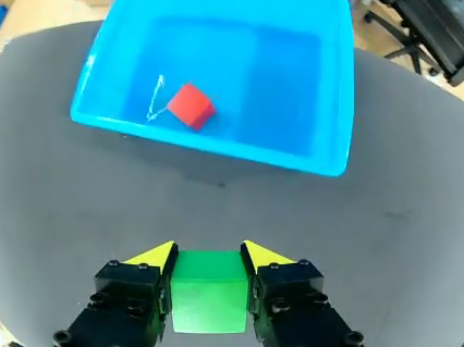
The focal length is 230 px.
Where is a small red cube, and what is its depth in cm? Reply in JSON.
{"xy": [190, 103], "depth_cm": 19.6}
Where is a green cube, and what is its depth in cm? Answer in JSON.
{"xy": [208, 280], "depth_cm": 8.9}
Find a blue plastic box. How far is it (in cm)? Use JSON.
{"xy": [265, 44], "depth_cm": 22.1}
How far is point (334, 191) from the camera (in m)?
0.202
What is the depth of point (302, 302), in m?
0.068
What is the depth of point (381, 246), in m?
0.188
